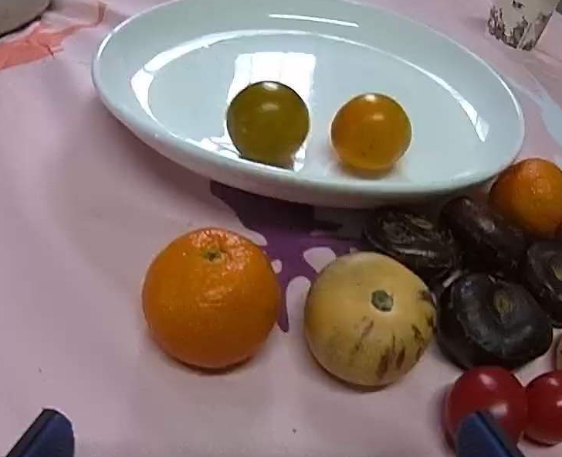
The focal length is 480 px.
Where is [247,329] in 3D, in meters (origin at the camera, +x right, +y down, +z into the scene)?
(-0.011, 0.032, 0.147)

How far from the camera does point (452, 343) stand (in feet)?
0.547

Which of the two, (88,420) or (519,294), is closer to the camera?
(88,420)

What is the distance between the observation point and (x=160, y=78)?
278 millimetres

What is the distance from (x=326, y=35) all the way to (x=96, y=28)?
184 millimetres

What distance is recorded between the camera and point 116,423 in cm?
13.9

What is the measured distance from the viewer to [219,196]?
22.1 centimetres

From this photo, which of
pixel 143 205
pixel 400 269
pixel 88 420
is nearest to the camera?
pixel 88 420

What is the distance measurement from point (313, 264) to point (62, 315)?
4.05 inches

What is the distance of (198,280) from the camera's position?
0.470 ft

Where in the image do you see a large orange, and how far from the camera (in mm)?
(211, 298), 142 mm

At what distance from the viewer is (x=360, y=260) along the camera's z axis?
0.163 m

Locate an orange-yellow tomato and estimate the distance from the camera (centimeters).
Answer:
(370, 132), 21.1 centimeters

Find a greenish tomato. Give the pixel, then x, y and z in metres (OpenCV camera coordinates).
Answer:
(268, 123), at (-0.006, -0.048, 0.212)

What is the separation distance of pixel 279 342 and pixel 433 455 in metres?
0.070

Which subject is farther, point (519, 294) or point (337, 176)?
point (337, 176)

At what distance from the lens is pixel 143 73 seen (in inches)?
10.83

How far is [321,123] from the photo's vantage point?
26.4cm

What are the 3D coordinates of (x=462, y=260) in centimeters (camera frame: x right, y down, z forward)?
(7.6, 1.2, 18.8)

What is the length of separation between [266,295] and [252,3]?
0.917 feet
